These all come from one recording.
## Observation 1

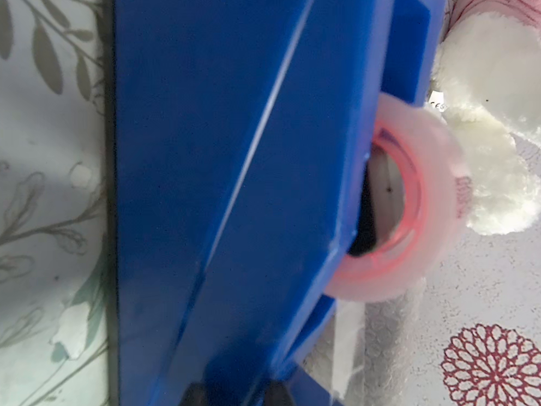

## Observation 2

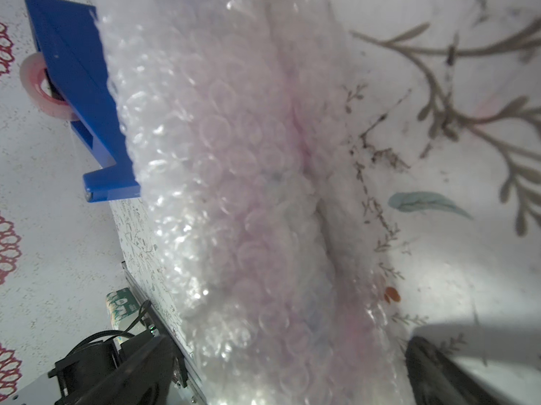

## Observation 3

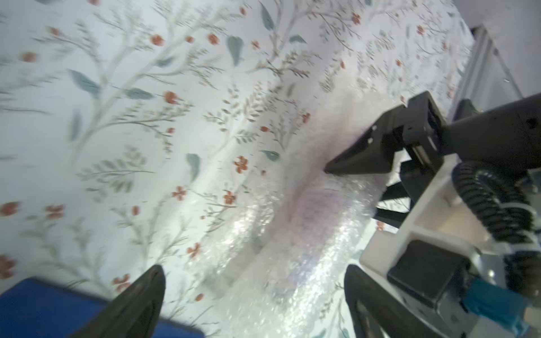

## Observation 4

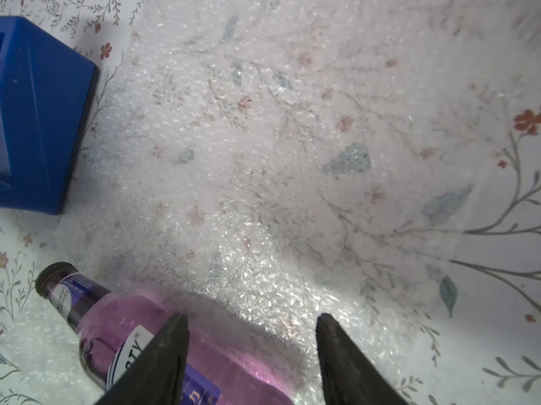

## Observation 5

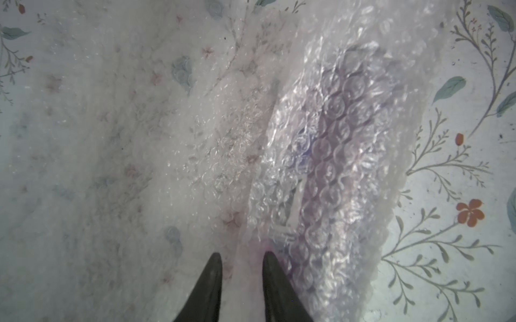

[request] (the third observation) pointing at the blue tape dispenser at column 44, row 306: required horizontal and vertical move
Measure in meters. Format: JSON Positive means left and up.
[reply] {"left_m": 0.158, "up_m": -0.062}
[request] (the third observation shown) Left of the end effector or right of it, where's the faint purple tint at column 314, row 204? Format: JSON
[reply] {"answer": "right"}
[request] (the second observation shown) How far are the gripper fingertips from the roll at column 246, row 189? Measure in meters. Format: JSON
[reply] {"answer_m": 0.062}
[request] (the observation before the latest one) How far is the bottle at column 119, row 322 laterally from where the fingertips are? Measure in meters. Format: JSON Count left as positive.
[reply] {"left_m": 0.085}
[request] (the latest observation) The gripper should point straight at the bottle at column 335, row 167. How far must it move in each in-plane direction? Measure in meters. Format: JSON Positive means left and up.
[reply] {"left_m": -0.047, "up_m": 0.042}
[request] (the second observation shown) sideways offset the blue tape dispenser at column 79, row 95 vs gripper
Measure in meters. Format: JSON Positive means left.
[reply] {"left_m": 0.167}
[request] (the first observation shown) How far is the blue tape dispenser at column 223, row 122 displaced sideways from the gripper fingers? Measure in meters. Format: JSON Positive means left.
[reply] {"left_m": 0.003}
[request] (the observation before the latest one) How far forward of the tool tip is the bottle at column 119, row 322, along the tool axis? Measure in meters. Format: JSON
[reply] {"answer_m": 0.033}
